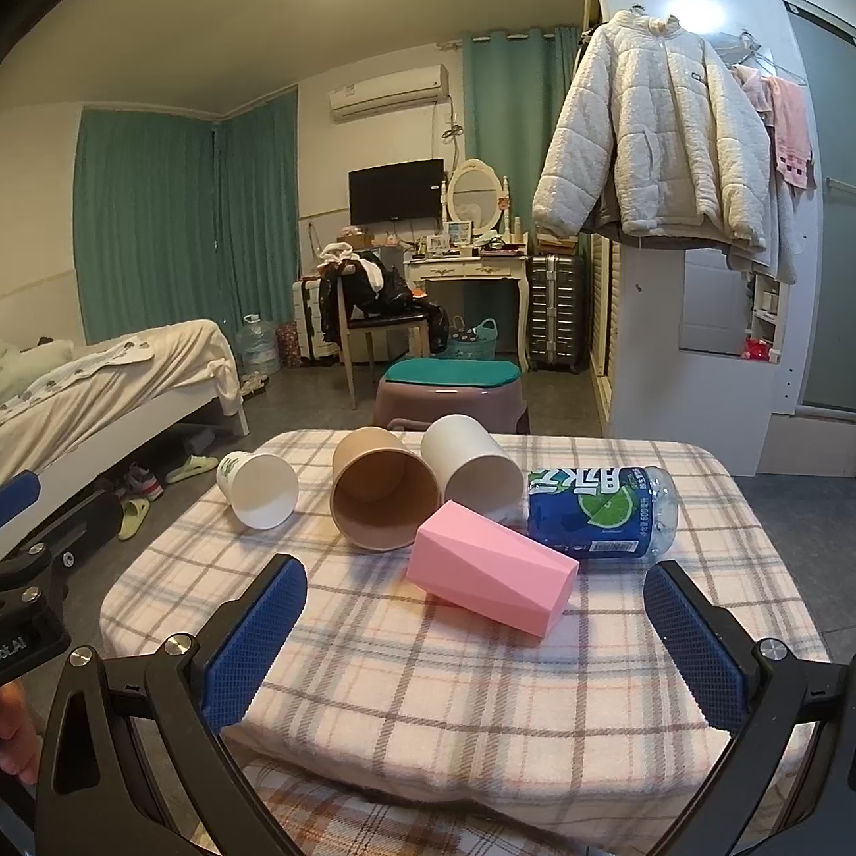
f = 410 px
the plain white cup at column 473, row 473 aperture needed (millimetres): 63
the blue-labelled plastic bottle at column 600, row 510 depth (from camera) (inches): 10.6
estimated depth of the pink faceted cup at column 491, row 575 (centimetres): 22.7
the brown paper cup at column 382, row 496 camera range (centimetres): 37.0
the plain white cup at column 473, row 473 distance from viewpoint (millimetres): 320
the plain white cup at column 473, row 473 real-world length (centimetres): 11.3
